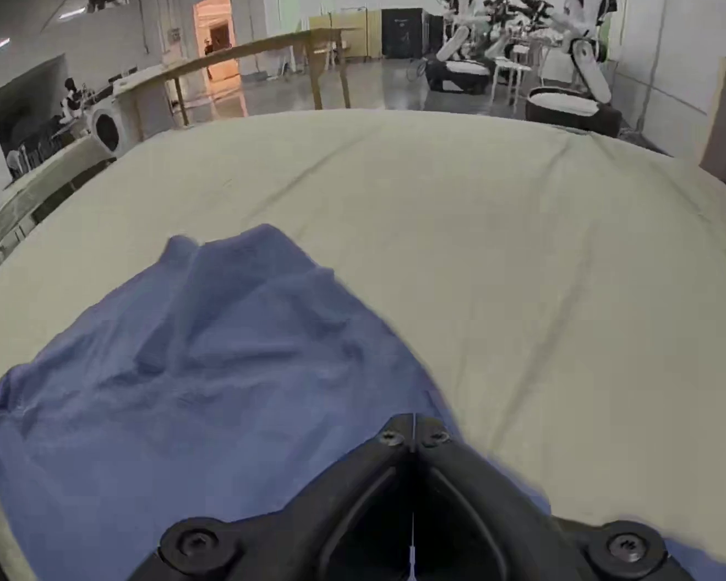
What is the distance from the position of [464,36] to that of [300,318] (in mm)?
3698

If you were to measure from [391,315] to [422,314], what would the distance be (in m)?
0.025

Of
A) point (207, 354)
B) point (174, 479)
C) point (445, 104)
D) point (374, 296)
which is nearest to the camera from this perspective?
point (174, 479)

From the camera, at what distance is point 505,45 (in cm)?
311.5

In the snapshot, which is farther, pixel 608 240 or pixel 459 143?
pixel 459 143

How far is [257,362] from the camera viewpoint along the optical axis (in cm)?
20.7

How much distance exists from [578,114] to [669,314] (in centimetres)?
205.8

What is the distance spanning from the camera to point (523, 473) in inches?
5.88

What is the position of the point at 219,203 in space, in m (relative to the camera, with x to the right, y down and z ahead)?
(-0.223, -0.130, 0.442)

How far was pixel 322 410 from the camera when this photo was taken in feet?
0.578

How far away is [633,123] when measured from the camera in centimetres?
192.2

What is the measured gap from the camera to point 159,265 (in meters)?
0.333

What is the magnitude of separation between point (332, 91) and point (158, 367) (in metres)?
4.500

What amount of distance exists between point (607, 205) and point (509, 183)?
15.3cm

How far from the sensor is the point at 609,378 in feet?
0.586

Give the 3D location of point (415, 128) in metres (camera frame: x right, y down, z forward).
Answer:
(0.104, -0.351, 0.613)

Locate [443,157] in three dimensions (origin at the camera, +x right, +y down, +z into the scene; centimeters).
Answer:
(13.0, -22.4, 47.9)

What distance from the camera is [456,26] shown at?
7.994ft

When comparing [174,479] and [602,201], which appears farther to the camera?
[602,201]

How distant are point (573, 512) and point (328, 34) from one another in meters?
2.022

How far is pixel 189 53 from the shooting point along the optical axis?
5.245 metres

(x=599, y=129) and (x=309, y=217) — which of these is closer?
(x=309, y=217)

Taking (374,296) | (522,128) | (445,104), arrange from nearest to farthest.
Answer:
(374,296) < (522,128) < (445,104)
